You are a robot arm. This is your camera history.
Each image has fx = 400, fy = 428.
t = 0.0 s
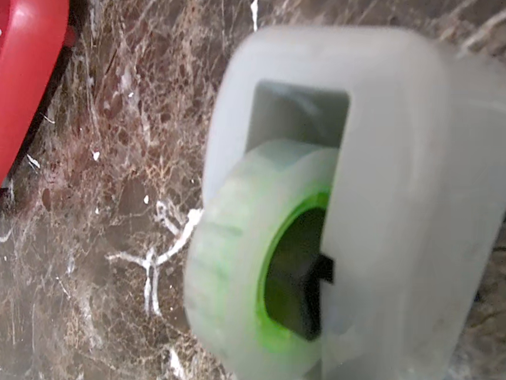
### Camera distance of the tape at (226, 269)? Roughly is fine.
7 cm

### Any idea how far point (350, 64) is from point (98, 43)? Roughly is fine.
20 cm

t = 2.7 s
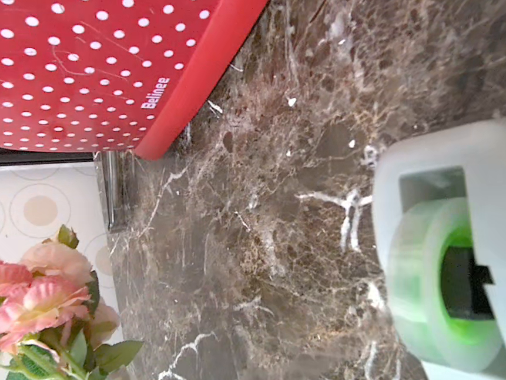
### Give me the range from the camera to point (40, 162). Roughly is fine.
76 cm

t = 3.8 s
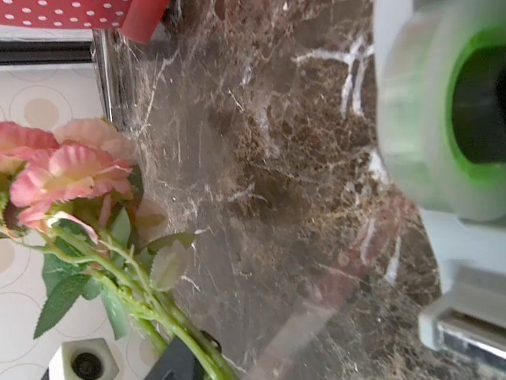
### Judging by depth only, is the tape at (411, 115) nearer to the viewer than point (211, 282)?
Yep

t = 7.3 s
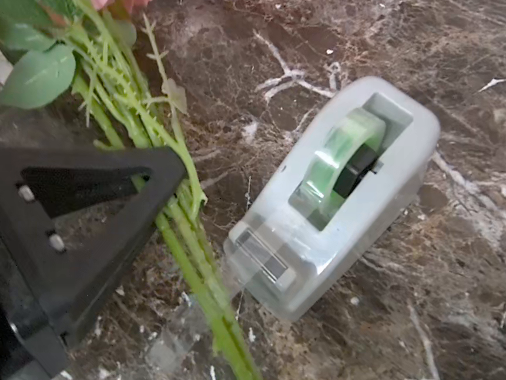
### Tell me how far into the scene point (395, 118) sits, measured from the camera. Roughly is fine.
19 cm

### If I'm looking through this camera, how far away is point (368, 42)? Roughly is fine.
27 cm

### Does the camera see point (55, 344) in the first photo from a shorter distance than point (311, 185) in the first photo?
Nope

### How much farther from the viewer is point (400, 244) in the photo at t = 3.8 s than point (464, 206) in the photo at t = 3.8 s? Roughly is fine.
8 cm

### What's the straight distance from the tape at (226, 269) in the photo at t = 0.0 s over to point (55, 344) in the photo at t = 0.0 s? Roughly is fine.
29 cm

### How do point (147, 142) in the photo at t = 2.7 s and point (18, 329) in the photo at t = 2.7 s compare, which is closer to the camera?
Point (18, 329) in the photo at t = 2.7 s

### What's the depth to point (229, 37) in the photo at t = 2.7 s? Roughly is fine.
26 cm

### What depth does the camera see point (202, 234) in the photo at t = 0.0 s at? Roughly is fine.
7 cm

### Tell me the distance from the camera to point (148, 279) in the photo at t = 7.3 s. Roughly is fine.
22 cm

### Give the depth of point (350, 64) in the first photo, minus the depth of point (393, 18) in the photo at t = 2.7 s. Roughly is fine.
-12 cm

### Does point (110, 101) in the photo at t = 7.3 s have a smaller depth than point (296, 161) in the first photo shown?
Nope

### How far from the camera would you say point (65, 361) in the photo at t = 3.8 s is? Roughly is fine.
23 cm

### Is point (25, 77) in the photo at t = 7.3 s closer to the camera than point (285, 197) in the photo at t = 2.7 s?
Yep

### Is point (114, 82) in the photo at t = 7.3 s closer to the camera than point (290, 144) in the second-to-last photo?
Yep

